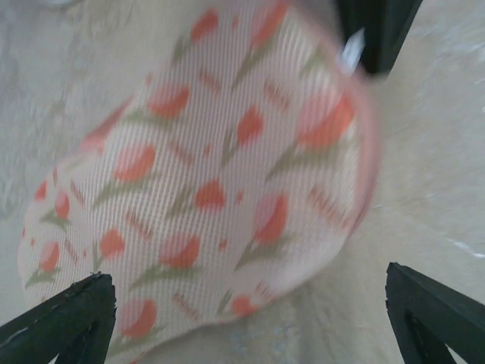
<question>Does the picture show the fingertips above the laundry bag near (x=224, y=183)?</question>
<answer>No.</answer>
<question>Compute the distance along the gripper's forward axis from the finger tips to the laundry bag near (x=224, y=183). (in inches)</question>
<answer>Around 3.3 in.</answer>
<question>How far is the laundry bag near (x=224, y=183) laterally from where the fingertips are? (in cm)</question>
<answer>1.3 cm left.</answer>
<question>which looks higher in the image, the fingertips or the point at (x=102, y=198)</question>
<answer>The point at (x=102, y=198).</answer>
